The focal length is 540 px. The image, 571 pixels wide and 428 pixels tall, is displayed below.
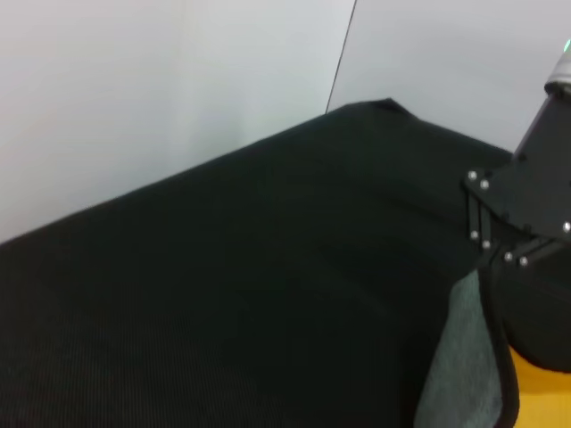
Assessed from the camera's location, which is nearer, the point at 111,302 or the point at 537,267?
the point at 111,302

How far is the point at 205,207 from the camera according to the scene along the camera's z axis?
20.50 inches

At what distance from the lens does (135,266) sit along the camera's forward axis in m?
0.424

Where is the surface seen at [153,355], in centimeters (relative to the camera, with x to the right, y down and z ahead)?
(-8.2, 9.0, 35.3)

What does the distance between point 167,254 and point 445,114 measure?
580 millimetres

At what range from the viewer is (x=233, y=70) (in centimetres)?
67.4

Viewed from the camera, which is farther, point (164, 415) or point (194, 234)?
point (194, 234)

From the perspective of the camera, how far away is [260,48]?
27.57 inches

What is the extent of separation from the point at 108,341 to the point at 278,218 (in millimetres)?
227

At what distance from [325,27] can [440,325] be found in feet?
1.727

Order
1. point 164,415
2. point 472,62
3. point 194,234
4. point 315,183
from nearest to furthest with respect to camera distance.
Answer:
point 164,415 < point 194,234 < point 315,183 < point 472,62

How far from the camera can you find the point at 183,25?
57.0cm

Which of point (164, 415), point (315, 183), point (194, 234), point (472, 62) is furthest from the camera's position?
point (472, 62)

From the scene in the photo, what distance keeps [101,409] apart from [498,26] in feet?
2.422

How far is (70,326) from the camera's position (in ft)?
1.172

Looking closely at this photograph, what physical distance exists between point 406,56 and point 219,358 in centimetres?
64.5

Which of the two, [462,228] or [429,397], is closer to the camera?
[429,397]

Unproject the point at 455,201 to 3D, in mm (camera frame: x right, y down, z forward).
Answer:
(209, -18, 650)

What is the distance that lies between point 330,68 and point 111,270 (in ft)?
1.928

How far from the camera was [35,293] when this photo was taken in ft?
1.226

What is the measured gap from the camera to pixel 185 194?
1.750 ft

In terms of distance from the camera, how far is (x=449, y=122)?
2.841ft

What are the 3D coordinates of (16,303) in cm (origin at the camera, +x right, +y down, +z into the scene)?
(-17.3, 5.7, 36.1)
